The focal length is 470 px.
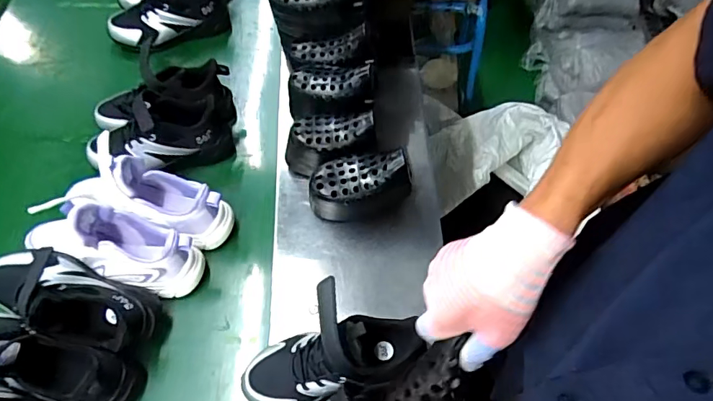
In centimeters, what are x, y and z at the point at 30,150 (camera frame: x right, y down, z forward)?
(-53.1, -8.0, 77.1)

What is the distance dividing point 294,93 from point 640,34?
146.8 centimetres

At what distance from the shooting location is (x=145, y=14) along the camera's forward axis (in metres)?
0.85

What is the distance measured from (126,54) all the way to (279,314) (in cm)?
60.0

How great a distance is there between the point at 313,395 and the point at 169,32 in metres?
0.69

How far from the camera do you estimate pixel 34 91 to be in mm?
857

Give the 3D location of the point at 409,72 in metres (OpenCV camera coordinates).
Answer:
(0.090, -0.218, 0.837)

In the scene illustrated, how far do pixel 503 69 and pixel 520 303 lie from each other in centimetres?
170.6

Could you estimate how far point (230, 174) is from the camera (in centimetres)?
76.2

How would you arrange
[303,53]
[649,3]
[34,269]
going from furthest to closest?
[649,3] → [303,53] → [34,269]

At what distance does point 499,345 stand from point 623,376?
4.40 inches

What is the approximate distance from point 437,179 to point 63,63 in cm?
76.8

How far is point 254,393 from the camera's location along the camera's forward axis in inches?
20.22

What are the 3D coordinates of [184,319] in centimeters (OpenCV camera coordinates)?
(-23.1, 16.1, 62.0)

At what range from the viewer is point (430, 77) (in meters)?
1.54

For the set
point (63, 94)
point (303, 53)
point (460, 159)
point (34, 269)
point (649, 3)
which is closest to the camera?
point (34, 269)

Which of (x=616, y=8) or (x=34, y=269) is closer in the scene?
(x=34, y=269)

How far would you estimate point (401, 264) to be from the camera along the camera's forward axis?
64.8 cm

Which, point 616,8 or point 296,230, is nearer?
point 296,230

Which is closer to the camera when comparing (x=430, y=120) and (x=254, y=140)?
(x=254, y=140)

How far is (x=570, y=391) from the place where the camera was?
322 mm

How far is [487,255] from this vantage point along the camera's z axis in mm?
378

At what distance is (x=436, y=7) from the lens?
1195 mm
